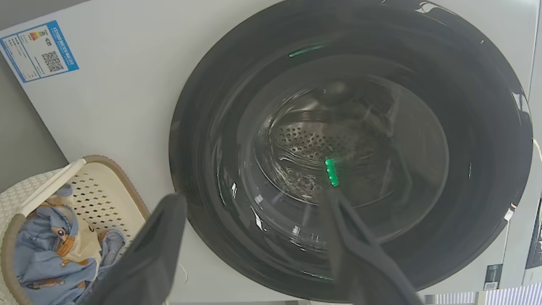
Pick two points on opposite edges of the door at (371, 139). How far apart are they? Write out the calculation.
Real size ≈ 44.9 cm
Endpoints: (170, 172), (529, 114)
Size in pixels = √((529 − 170)² + (172 − 114)²) = 364 px
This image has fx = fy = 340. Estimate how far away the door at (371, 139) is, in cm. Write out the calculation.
Distance from the camera = focal length × real size ÷ size in pixels = 340 × 44.9 ÷ 364 = 41.9 cm
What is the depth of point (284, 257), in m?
0.54
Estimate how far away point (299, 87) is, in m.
0.44
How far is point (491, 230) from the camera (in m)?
0.45
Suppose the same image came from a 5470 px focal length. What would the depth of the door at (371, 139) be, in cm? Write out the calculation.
Distance from the camera = focal length × real size ÷ size in pixels = 5470 × 44.9 ÷ 364 = 674.7 cm
